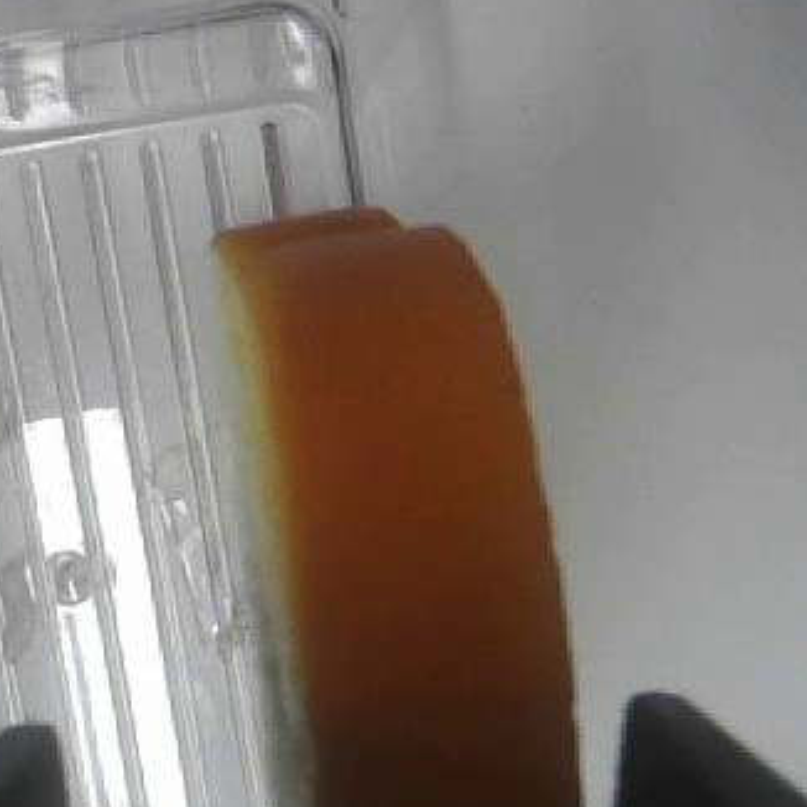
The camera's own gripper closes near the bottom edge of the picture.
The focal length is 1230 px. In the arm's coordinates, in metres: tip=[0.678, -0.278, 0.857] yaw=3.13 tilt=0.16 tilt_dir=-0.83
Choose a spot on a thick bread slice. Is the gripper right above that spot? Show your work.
Thick bread slice: at (419, 674)
Where the gripper would land: (372, 500)
Offset right in the picture ≈ 0.009 m
Offset up in the picture ≈ 0.025 m (measured in the arm's xy plane; from this camera angle, the point appears below the landing spot)
Picture right, in the arm's axes = (cos(yaw), sin(yaw)) = (cos(3.13), sin(3.13)) = (-1.000, 0.012)
Picture up, in the arm's axes = (-sin(yaw), cos(yaw)) = (-0.012, -1.000)
Move = offset right × picture right + offset up × picture up = 0.009 × (-1.000, 0.012) + 0.025 × (-0.012, -1.000) = (-0.009, -0.025) m
Goal = tip + move = (0.678, -0.278) + (-0.009, -0.025) = (0.669, -0.303) m
Distance to move = √((-0.009)² + (-0.025)²) = 0.027 m
Lined up (within 0.02 m)? 0.027 ≥ 0.02, so no
